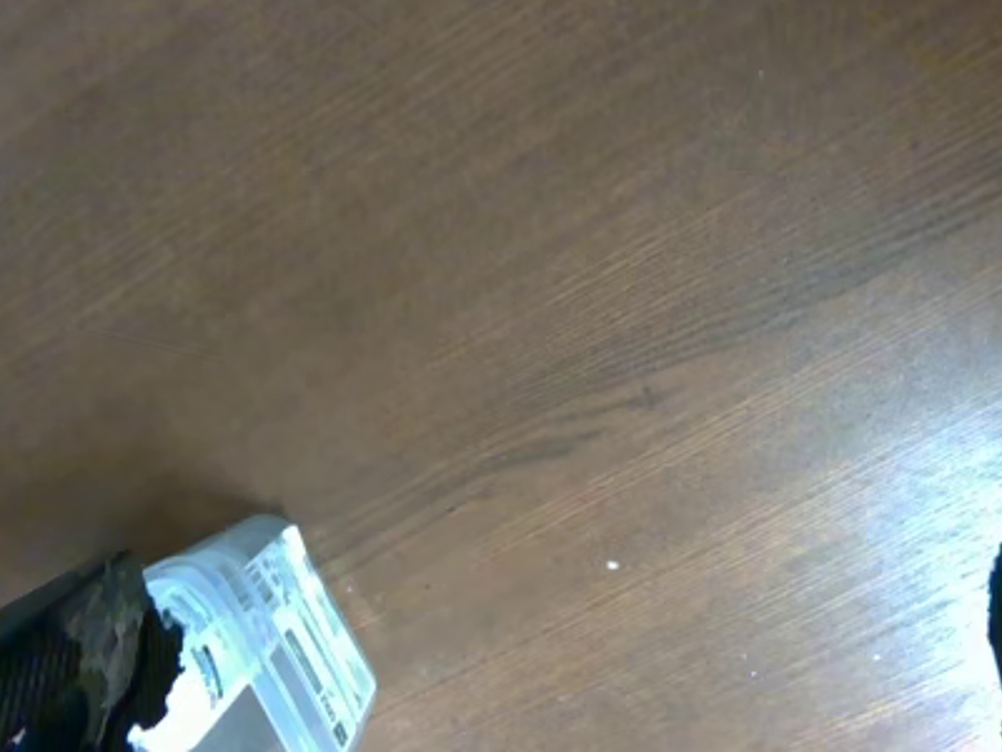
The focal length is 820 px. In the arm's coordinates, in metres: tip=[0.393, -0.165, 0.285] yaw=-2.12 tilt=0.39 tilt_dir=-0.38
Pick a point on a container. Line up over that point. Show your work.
Container: at (276, 688)
Going straight down, the gripper lands at: (584, 342)
Gap right in the image ≈ -0.118 m
Gap up in the image ≈ -0.131 m
Image right, in the arm's axes = (cos(yaw), sin(yaw)) = (cos(-2.12), sin(-2.12)) = (-0.522, -0.853)
Image up, in the arm's axes = (-sin(yaw), cos(yaw)) = (0.853, -0.522)
Move = gap right × image right + gap up × image up = -0.118 × (-0.522, -0.853) + (-0.131) × (0.853, -0.522) = (-0.050, 0.169) m
Goal = tip + move = (0.393, -0.165) + (-0.050, 0.169) = (0.343, 0.004) m
Distance to move = √((-0.050)² + 0.169²) = 0.176 m
Lined up to begin with (within 0.02 m)? 0.176 ≥ 0.02, so no
